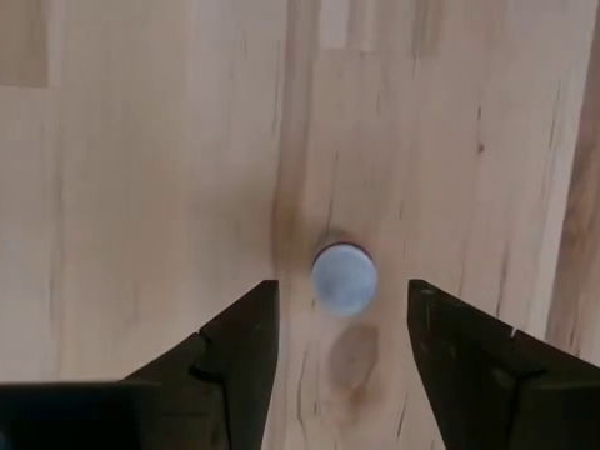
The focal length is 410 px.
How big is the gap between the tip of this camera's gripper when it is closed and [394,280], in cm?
3.8

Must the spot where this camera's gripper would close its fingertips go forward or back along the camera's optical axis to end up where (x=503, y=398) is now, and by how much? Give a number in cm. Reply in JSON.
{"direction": "back", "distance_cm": 4.7}

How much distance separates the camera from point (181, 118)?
0.462 ft

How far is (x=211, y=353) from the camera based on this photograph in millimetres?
66

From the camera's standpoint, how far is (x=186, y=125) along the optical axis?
14.1cm

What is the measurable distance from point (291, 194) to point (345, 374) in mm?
68

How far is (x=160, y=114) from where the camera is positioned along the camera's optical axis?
0.141 m

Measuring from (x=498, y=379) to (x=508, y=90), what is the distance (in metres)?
0.103

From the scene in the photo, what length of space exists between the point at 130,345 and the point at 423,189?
121 mm

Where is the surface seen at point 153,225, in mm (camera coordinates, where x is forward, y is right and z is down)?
(146, -53, 0)

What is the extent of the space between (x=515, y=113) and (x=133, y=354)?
0.525ft

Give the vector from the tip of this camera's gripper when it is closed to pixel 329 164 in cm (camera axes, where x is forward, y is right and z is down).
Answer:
(2.9, -0.3, -3.9)

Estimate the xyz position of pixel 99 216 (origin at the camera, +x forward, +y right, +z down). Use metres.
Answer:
(0.148, -0.073, -0.003)

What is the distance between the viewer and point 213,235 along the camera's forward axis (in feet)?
0.475

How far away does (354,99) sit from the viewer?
0.135m

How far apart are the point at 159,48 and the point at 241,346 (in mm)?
114

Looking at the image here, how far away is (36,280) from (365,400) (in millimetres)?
130

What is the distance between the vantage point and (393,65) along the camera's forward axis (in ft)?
0.435

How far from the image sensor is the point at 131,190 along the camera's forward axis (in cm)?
14.6

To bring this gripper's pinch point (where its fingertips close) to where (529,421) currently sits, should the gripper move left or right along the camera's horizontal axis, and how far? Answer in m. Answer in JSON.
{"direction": "right", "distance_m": 0.019}

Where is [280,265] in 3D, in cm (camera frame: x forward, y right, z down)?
(14.4, -0.7, 1.4)

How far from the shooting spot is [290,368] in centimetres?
14.8
